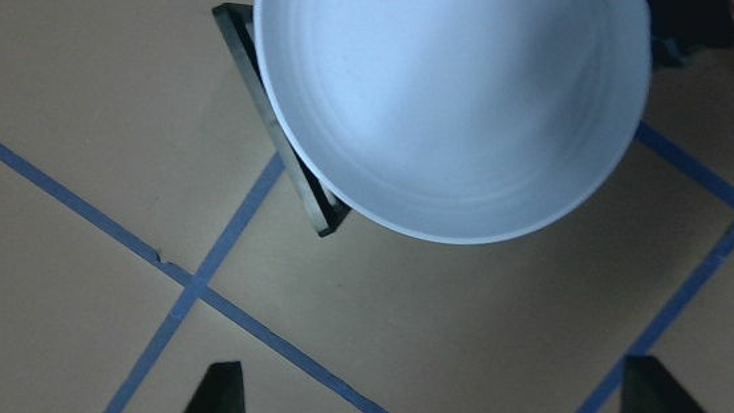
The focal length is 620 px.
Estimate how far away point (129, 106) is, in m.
0.371
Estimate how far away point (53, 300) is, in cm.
39.4
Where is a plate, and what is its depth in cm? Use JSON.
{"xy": [451, 12], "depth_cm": 31.9}
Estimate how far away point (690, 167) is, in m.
0.352
